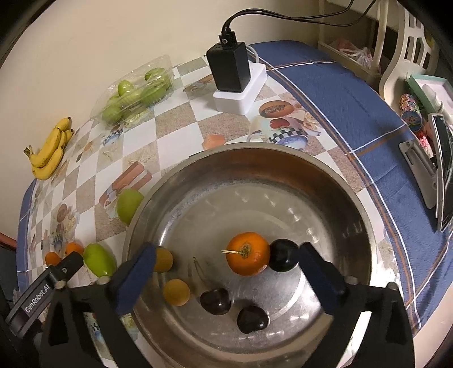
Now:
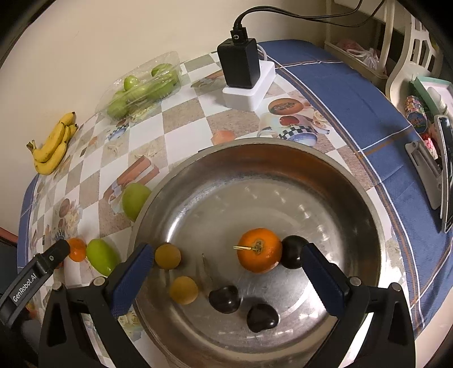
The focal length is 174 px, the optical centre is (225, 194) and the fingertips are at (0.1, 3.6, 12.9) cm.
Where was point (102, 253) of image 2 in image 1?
[98, 257]
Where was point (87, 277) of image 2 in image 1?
[85, 279]
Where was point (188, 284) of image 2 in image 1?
[181, 286]
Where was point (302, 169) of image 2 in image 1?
[291, 172]
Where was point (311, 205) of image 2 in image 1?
[300, 208]
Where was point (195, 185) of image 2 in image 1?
[186, 190]
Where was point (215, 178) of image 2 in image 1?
[205, 183]
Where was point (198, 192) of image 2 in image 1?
[189, 197]
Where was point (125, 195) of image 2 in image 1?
[120, 200]
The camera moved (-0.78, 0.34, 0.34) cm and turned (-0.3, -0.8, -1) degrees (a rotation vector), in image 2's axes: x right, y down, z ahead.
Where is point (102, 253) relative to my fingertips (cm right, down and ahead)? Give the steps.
Same point in image 1: (98, 257)
Lens distortion: too large to triangulate
Depth by eye ~ 15.1 cm
Right of the camera ~ -13.9 cm
Down from the camera ~ 6.6 cm
Offset = (right, down, depth) - fingertips = (-13.9, 6.6, 15.1) - (0.1, 3.6, 12.9) = (-14.0, 3.0, 2.2) cm
Between the fingers? no
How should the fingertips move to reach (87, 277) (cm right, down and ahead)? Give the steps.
Same point in image 1: (85, 279)
Lens distortion: too large to triangulate
Depth by eye ~ 17.3 cm
Right of the camera ~ -20.4 cm
Down from the camera ~ 12.2 cm
Offset = (right, down, depth) - fingertips = (-20.4, 12.2, 17.3) - (0.1, 3.6, 12.9) = (-20.5, 8.6, 4.4) cm
Between the fingers? no
